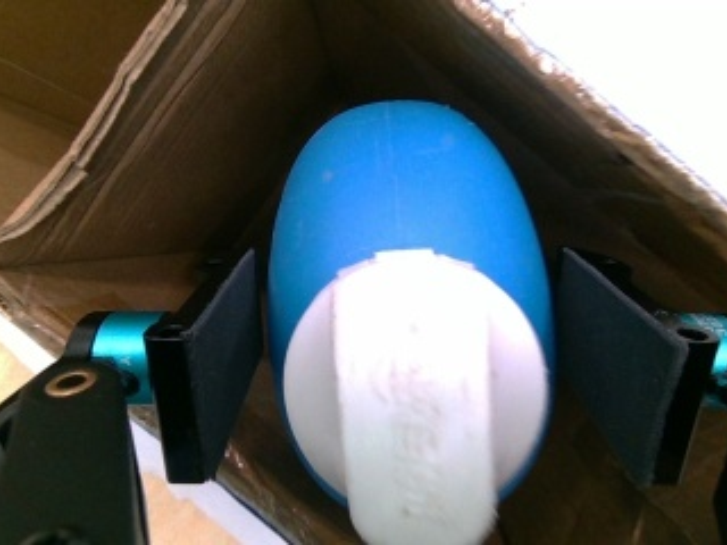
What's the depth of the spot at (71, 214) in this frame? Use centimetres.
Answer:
10.2
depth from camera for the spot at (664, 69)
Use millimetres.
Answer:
241
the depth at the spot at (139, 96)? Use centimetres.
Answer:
9.7
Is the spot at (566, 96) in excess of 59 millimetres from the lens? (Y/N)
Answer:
Y
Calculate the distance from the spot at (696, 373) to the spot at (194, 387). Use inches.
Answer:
3.0
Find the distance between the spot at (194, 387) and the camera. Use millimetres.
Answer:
79
